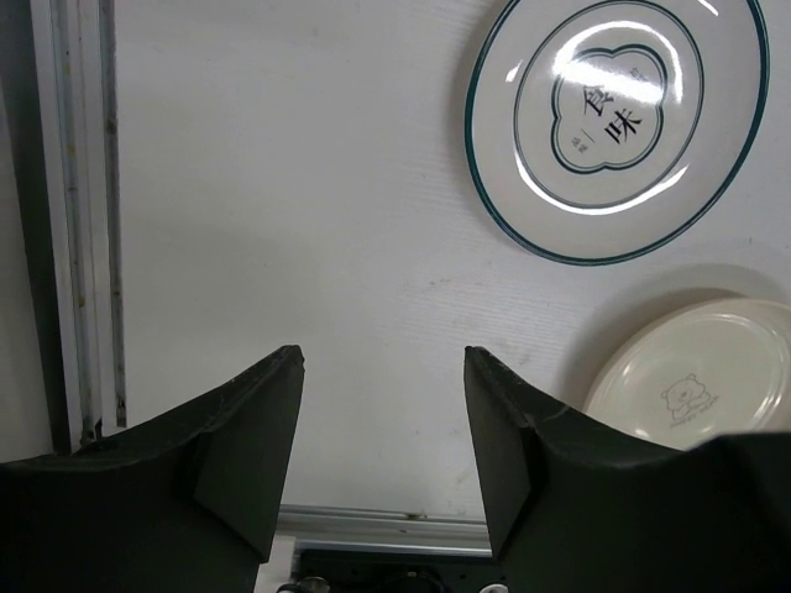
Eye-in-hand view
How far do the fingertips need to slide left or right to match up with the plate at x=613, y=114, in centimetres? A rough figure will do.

13 cm right, approximately.

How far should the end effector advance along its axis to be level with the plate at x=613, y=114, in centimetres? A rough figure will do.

19 cm along the approach axis.

